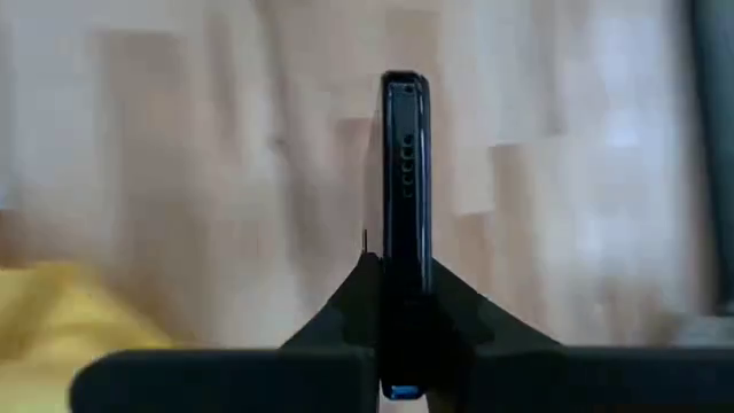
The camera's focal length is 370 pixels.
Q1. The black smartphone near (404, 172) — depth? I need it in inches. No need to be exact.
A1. 3 inches or so.

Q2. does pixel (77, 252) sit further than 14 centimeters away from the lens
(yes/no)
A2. Yes

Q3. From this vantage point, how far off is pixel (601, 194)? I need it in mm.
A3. I'd estimate 334 millimeters.

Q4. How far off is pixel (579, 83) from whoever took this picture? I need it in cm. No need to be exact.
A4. It's 33 centimeters away.

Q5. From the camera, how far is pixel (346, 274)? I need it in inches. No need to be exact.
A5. That's 10 inches.

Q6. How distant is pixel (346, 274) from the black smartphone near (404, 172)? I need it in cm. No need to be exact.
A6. Around 18 centimeters.

